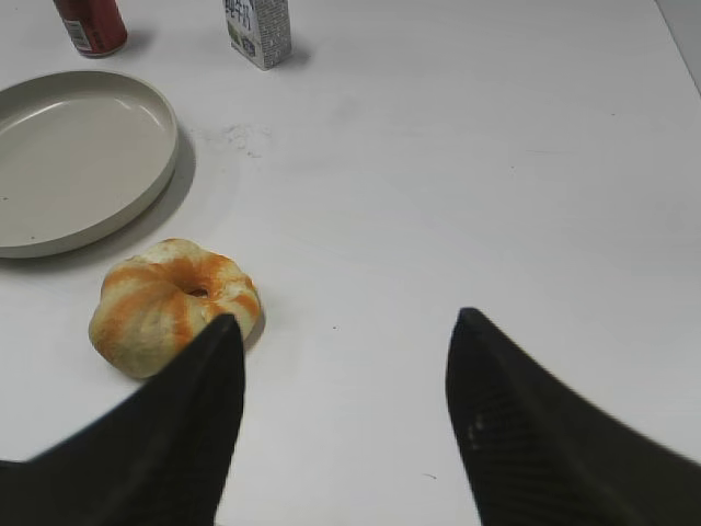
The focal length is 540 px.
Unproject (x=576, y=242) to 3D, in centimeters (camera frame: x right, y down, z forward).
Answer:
(17.0, 0.0, 41.1)

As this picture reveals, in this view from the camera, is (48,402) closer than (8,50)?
Yes

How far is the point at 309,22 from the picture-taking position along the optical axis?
2.080ft

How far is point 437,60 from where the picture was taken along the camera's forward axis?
0.571 m

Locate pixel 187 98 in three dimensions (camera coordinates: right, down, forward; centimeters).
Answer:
(-17.4, -15.3, 56.8)

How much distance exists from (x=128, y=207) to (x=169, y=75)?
0.726 ft

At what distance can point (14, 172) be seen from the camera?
1.672 ft

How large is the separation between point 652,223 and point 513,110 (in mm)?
168

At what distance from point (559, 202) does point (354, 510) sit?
0.918 ft

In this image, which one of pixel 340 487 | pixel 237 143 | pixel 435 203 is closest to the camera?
pixel 340 487

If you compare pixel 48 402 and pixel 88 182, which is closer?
pixel 48 402

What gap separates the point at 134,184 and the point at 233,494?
0.289 metres

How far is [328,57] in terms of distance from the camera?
1.942 ft

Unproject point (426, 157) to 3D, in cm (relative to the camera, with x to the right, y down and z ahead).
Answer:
(6.7, -7.8, 48.6)

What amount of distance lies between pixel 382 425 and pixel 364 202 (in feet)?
0.629

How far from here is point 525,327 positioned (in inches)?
14.66

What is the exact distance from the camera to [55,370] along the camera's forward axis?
1.292 ft

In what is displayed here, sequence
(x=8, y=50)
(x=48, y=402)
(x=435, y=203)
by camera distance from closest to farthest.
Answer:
(x=48, y=402), (x=435, y=203), (x=8, y=50)

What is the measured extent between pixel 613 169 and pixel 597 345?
170mm

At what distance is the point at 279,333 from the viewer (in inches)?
15.42

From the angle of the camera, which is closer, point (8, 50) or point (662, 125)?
point (662, 125)

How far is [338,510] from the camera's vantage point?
31.6 cm

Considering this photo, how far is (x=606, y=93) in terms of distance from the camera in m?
0.512
